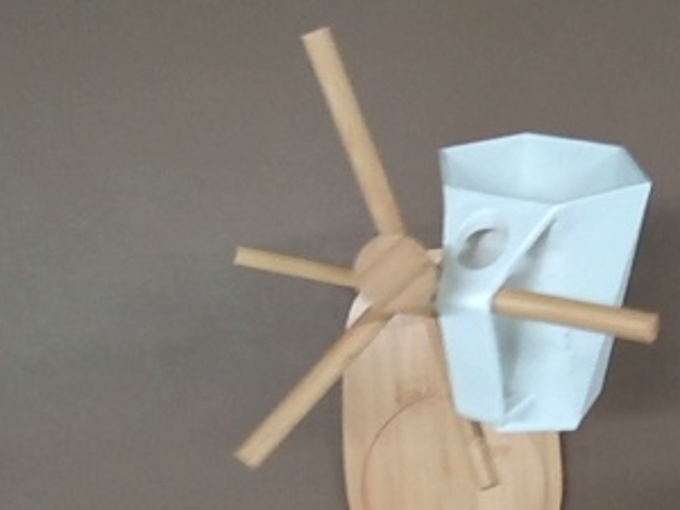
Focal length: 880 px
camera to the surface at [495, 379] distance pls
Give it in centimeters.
The depth is 29.0 centimeters.
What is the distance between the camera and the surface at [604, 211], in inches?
Maybe 11.1 inches.
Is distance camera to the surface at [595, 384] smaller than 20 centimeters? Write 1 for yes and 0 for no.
0
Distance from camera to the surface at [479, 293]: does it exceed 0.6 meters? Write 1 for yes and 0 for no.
0
